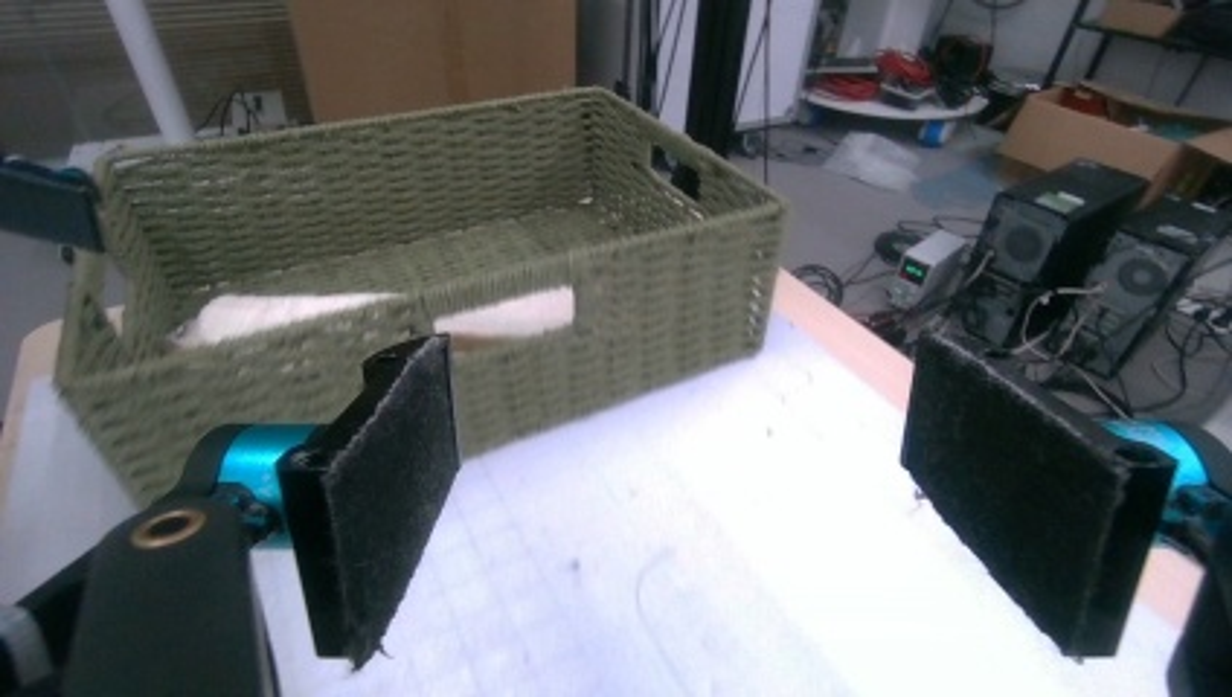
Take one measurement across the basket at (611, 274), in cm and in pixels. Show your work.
Physical size: about 37.8 cm
Edge pixels: (62, 337), (781, 236)
Size in pixels = sqrt((781 - 62)^2 + (337 - 236)^2) = 726 px
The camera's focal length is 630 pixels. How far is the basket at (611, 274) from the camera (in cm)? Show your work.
Depth = focal length * physical size / size in pixels = 630 * 37.8 / 726 = 32.8 cm
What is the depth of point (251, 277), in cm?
50.6
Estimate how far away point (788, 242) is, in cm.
200.0
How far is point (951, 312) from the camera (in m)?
1.610
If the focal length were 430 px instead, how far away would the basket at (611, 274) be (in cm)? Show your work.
Depth = focal length * physical size / size in pixels = 430 * 37.8 / 726 = 22.4 cm
